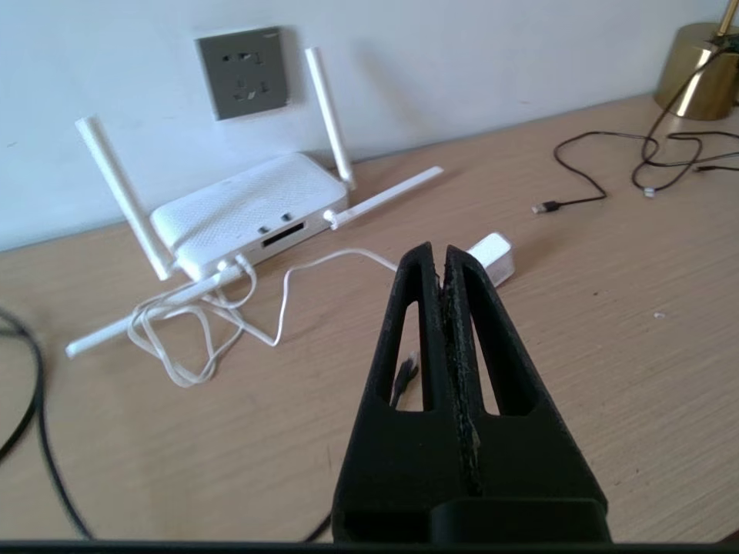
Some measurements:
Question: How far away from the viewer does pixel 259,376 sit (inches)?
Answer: 18.6 inches.

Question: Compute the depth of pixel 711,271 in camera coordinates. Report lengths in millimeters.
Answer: 543 millimeters.

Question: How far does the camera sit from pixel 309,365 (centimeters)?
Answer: 47.9 centimeters.

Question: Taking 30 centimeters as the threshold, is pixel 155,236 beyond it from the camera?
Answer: Yes.

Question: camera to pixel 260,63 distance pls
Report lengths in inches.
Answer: 22.9 inches.

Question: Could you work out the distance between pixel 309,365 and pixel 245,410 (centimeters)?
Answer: 6.9 centimeters.

